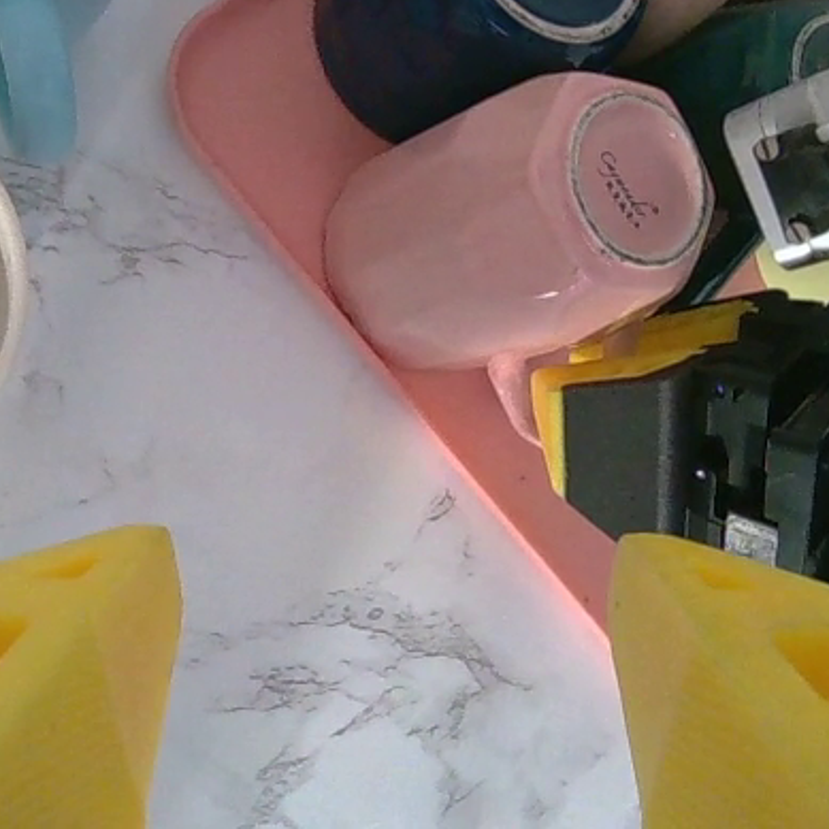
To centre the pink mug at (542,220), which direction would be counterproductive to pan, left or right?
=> Left
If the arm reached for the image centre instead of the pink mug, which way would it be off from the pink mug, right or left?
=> Left
